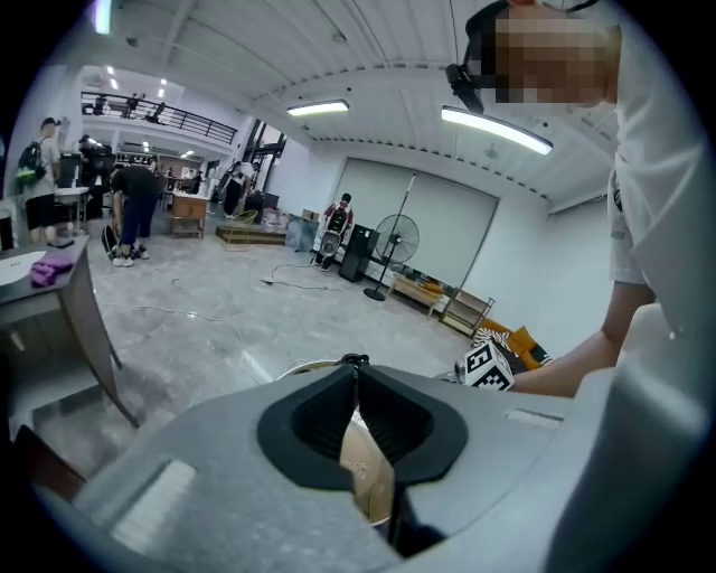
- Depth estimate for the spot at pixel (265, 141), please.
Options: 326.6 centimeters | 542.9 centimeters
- 542.9 centimeters
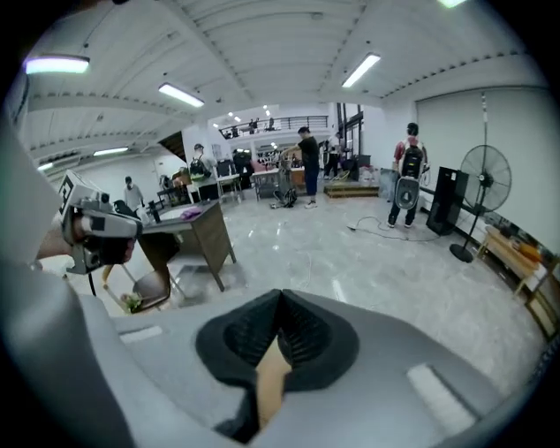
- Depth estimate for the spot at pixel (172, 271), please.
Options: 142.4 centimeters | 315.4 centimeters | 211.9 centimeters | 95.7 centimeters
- 142.4 centimeters
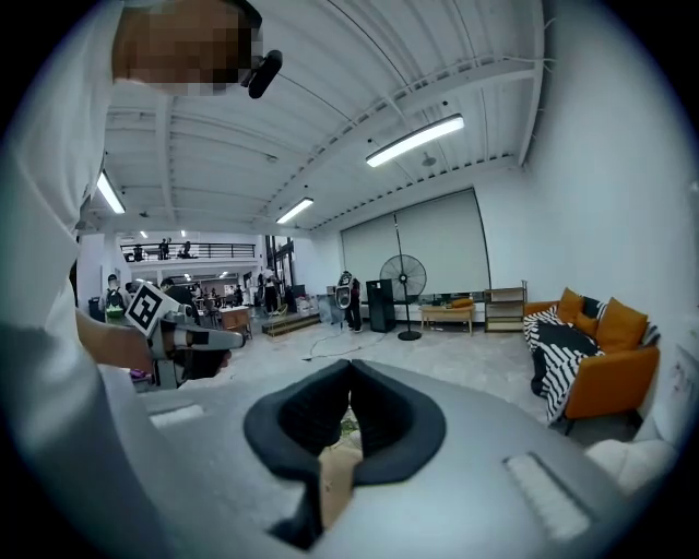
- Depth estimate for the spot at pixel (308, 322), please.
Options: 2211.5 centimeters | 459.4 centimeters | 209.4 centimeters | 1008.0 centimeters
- 459.4 centimeters
